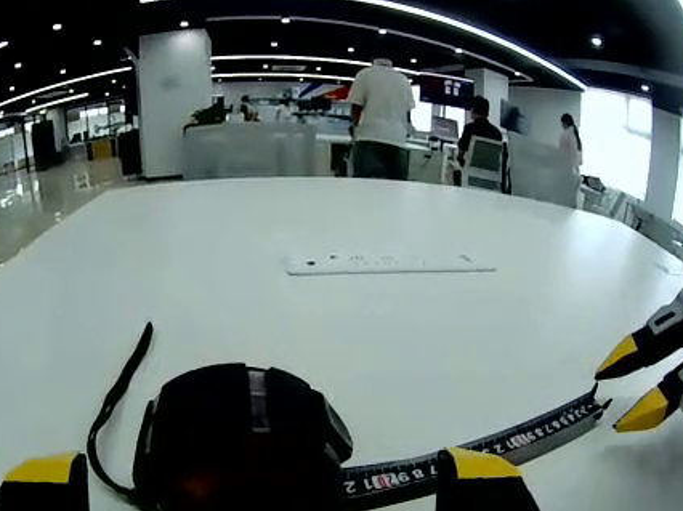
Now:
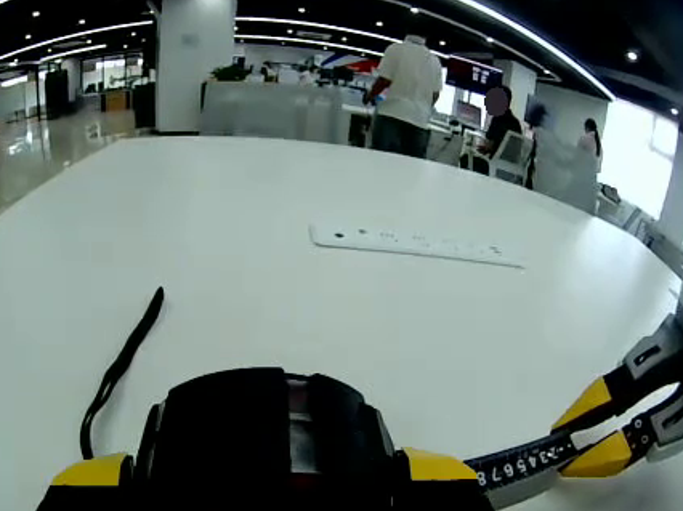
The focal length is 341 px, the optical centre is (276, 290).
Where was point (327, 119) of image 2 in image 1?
[305, 152]
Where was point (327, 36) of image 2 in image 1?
[302, 67]
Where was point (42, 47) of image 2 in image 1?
[26, 98]
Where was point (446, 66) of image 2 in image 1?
[418, 83]
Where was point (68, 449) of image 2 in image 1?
hidden
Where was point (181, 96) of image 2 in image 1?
[165, 141]
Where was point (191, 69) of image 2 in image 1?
[172, 113]
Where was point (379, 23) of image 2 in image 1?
[350, 48]
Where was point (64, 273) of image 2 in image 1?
[64, 316]
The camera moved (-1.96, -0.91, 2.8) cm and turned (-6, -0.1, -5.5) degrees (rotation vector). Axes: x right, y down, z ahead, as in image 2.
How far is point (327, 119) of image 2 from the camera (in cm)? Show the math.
Same point in image 1: (305, 152)
Lens distortion: too large to triangulate
Depth: about 99.8 cm
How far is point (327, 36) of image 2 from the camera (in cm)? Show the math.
Same point in image 1: (302, 67)
Lens distortion: too large to triangulate
Depth: about 493.5 cm
